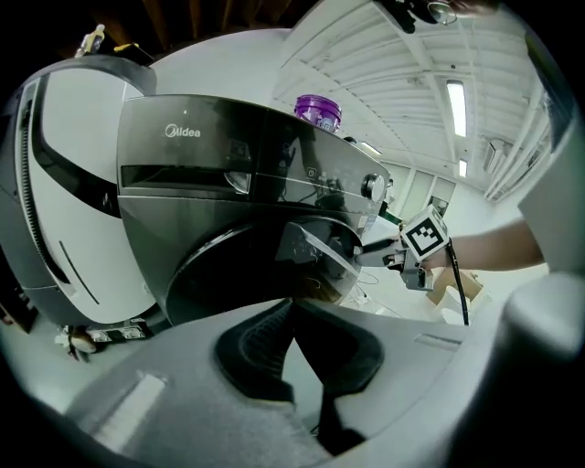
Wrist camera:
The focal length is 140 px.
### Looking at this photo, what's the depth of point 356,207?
30.3 centimetres

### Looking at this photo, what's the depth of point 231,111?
12.7 centimetres

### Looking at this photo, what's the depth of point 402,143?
285.5 centimetres

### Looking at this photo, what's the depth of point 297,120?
16.3 centimetres

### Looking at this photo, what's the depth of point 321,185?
22.8 centimetres

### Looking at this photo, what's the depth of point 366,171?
26.8 centimetres

